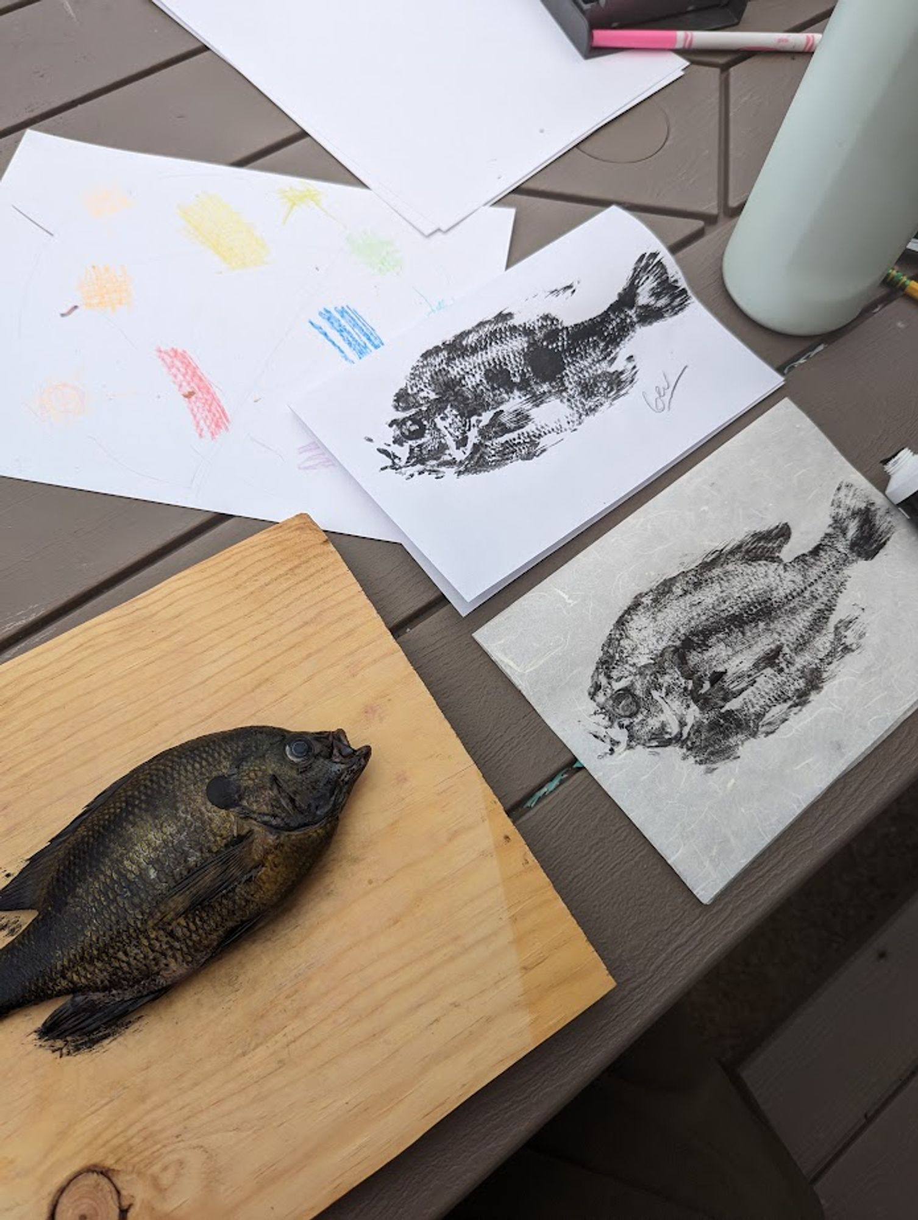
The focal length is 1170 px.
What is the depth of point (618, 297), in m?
0.66
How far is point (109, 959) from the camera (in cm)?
47.4
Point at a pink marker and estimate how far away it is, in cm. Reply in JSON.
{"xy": [700, 39], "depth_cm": 73.4}
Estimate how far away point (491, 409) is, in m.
0.62
